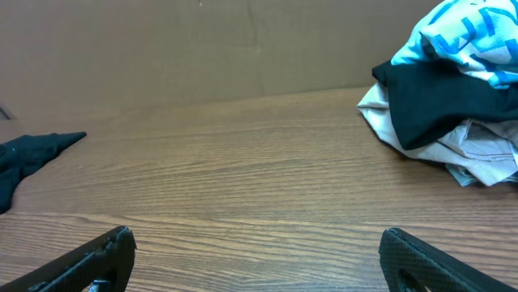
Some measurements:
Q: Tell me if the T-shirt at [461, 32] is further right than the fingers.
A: yep
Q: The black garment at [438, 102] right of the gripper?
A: yep
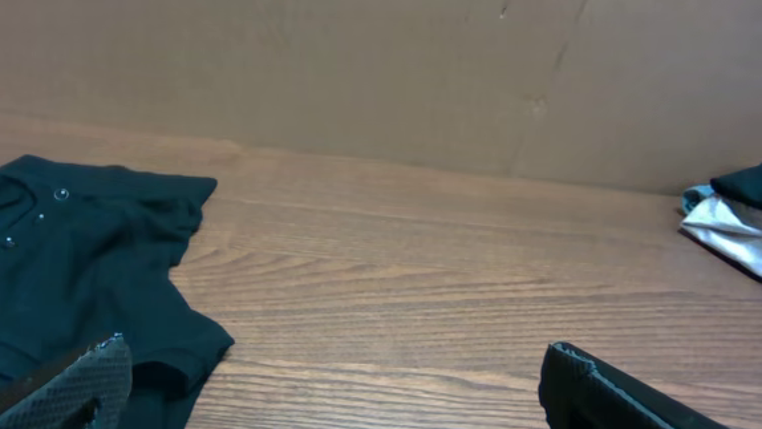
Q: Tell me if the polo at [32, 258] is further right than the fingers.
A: nope
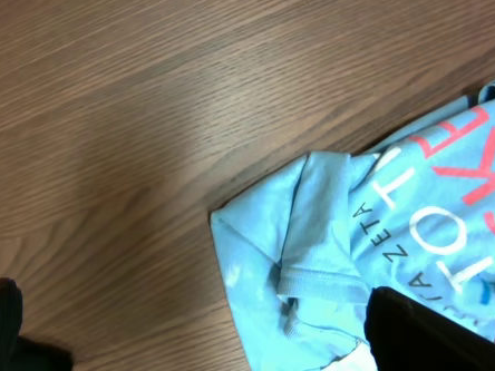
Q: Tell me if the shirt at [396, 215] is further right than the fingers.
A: yep
